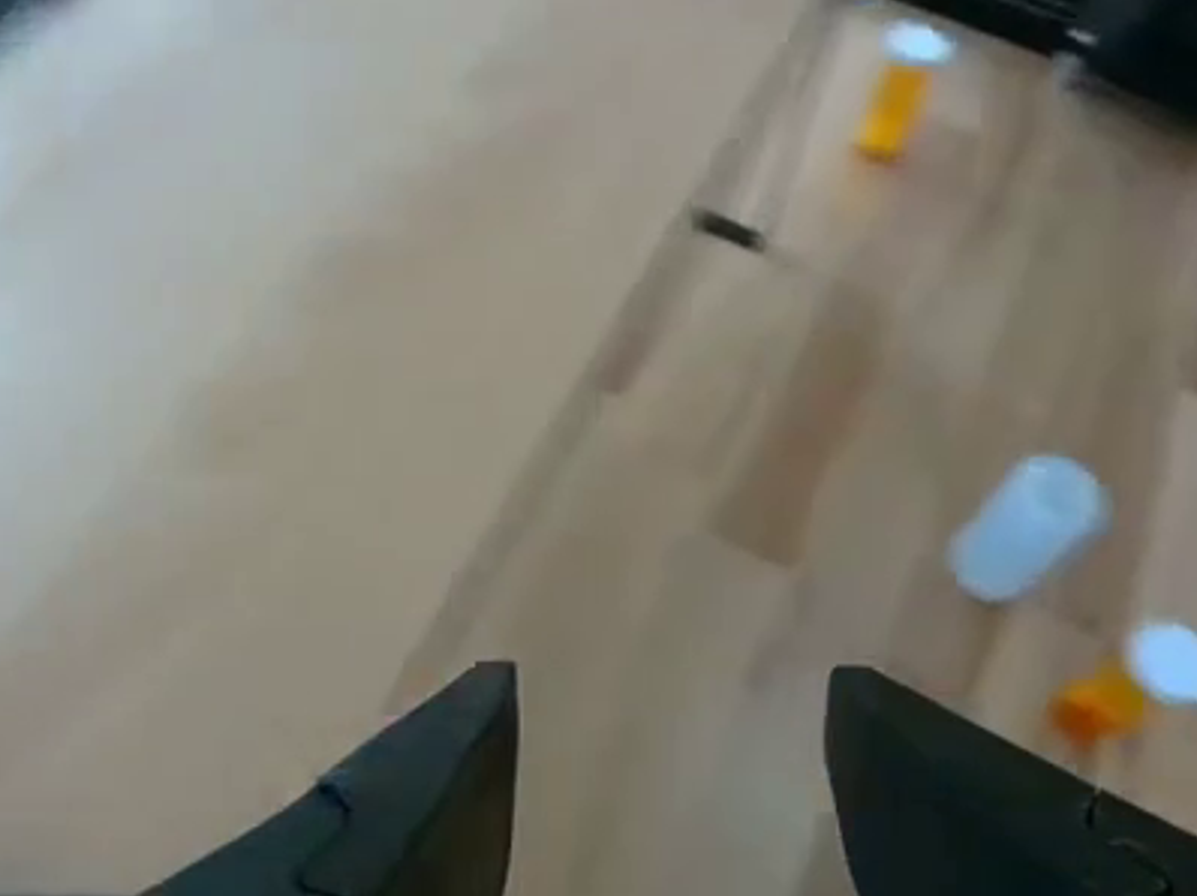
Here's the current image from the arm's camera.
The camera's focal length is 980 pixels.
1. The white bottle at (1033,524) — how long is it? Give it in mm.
Approximately 66 millimeters.
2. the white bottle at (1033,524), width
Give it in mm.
About 34 millimeters.
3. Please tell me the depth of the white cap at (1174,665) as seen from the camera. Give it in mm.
313 millimeters or so.
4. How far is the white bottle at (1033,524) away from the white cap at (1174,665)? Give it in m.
approx 0.064 meters
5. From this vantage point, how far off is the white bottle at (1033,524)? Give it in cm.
It's 34.3 centimeters away.
